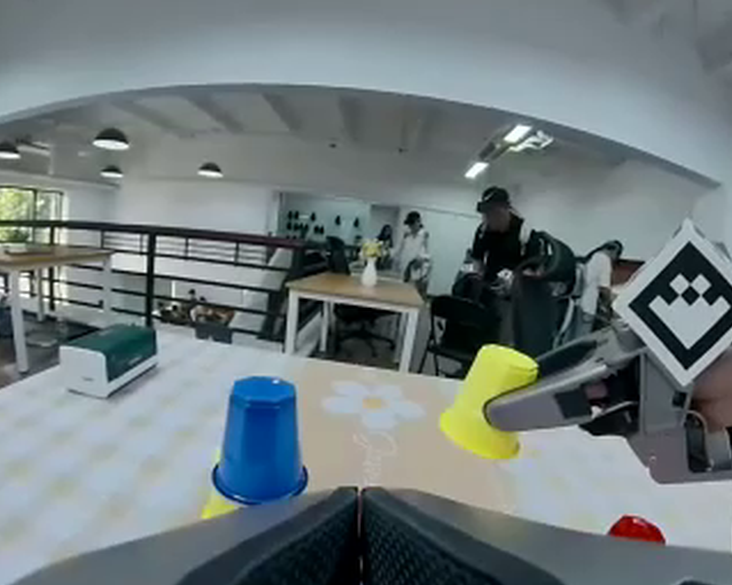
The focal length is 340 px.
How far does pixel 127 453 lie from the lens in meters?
0.327

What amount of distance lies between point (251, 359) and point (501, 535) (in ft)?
2.249

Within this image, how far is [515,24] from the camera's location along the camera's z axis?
210.2 centimetres

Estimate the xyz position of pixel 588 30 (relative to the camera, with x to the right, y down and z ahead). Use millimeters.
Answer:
(1681, -2008, 2067)

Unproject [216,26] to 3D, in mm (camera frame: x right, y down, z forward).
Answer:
(-1108, -2058, 2196)

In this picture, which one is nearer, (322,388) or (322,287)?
(322,388)

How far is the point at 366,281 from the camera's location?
91.43 inches

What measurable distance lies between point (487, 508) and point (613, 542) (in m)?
0.341

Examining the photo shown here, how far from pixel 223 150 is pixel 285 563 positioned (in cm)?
536.9

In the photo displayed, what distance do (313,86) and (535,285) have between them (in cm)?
206.8

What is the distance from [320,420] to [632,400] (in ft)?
1.327

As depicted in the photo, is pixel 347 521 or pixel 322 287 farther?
pixel 322 287

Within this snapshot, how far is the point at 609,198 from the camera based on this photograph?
3892mm

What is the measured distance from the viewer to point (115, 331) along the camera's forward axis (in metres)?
0.515

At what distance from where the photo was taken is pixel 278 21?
217.9 cm

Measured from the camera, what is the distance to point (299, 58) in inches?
87.42

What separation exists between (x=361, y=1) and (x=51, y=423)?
2.927m

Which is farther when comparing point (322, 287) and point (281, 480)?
point (322, 287)

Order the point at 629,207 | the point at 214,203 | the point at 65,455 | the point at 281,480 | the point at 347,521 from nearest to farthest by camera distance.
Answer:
1. the point at 347,521
2. the point at 281,480
3. the point at 65,455
4. the point at 629,207
5. the point at 214,203

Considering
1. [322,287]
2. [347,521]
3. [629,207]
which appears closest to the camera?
[347,521]

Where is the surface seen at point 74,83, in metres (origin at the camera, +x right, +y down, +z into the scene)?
(-2.548, -1.921, 2.294)

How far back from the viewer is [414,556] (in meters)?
0.074

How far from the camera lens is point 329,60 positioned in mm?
2213
